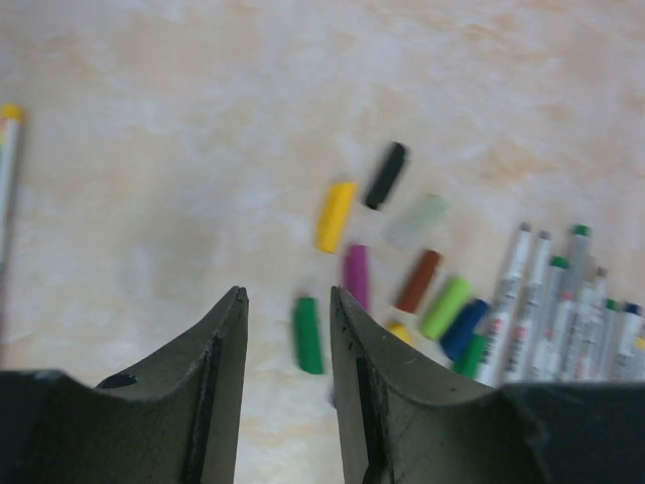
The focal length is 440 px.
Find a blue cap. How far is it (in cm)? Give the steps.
Location: (455, 342)
Edges: (446, 355), (479, 300)
Size in the image = √((479 - 446)² + (355 - 300)²) = 64 px
True size ≈ 4.1 cm
Distance = focal length × true size / size in the image = 440 × 4.1 / 64 = 28.2 cm
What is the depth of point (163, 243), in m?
0.229
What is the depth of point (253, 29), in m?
0.250
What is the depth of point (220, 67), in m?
0.243
